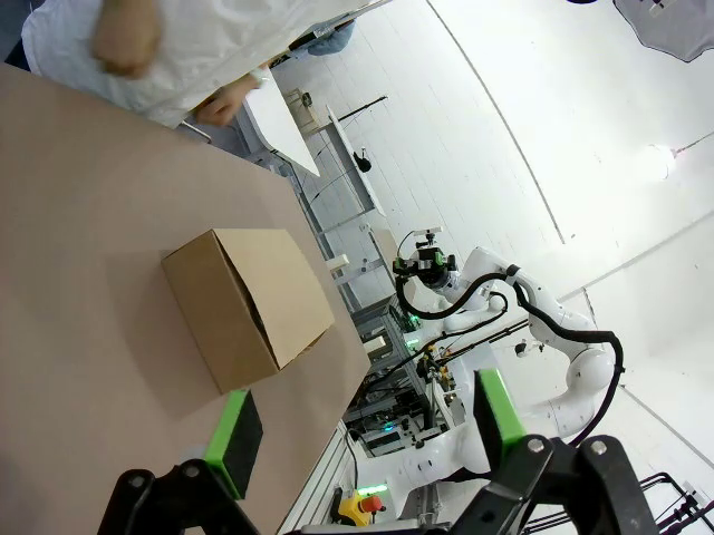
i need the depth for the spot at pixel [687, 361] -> about 344.3 cm
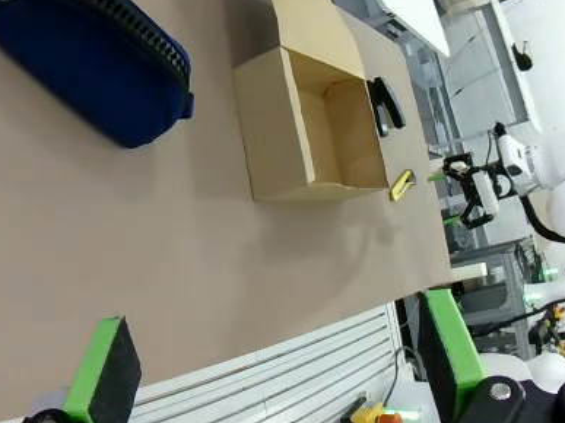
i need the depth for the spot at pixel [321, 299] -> about 75.6 cm
